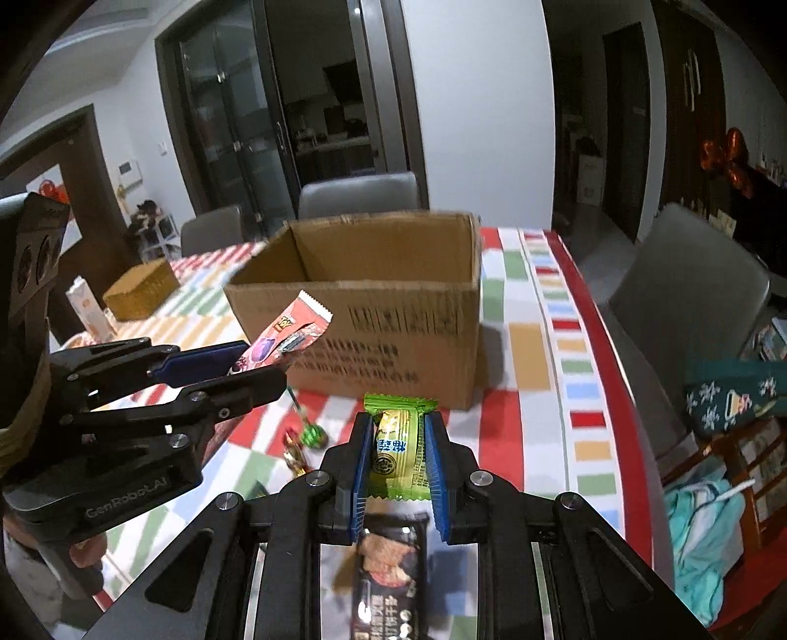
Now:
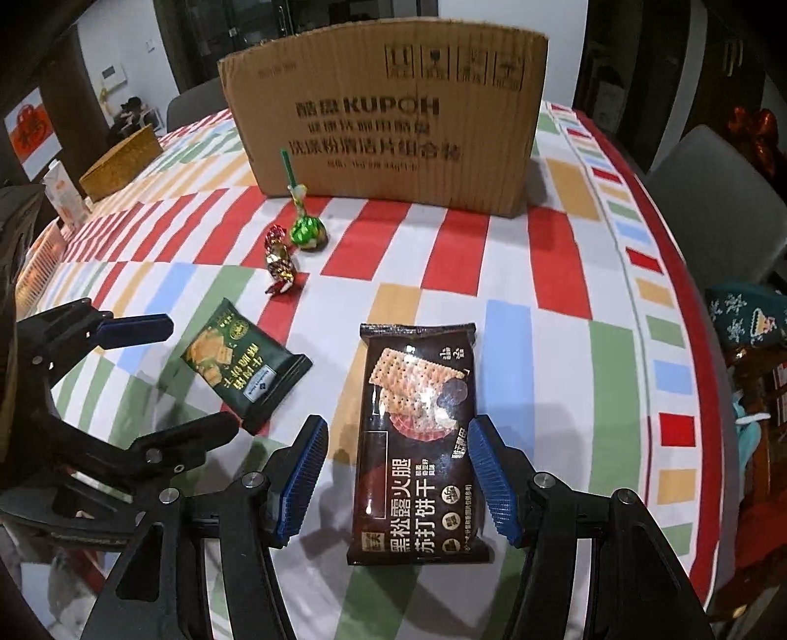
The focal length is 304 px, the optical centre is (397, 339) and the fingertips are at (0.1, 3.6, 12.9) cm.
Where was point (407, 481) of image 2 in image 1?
[380, 607]
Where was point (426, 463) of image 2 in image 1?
[391, 598]
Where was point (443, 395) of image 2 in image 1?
[402, 561]
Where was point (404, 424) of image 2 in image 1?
[378, 577]
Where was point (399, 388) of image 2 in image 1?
[375, 557]
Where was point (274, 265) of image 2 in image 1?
[291, 463]
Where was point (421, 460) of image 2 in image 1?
[389, 596]
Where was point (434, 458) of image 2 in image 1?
[396, 595]
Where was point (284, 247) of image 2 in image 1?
[296, 447]
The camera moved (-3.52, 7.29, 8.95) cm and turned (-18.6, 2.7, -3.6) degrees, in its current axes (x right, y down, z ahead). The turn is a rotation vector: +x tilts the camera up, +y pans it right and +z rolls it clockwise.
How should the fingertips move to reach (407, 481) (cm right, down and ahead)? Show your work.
Same point in image 1: (380, 607)
Lens distortion: too large to triangulate
Estimated depth ≈ 11.8 cm
Right of the camera ≈ 0.4 cm
Down from the camera ≈ 6.0 cm
Offset = (right, down, depth) - fingertips = (0.4, 6.0, 11.8) - (0.1, 3.6, 12.9) = (0.3, 2.4, -1.1) cm
If I closed now, would that point be between the fingertips? no
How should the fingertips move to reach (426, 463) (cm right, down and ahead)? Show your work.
Same point in image 1: (391, 598)
Lens distortion: too large to triangulate
Estimated depth ≈ 12.1 cm
Right of the camera ≈ 1.2 cm
Down from the camera ≈ 5.3 cm
Offset = (right, down, depth) - fingertips = (1.2, 5.3, 12.1) - (0.1, 3.6, 12.9) = (1.1, 1.7, -0.8) cm
If I closed now, would that point be between the fingertips? maybe
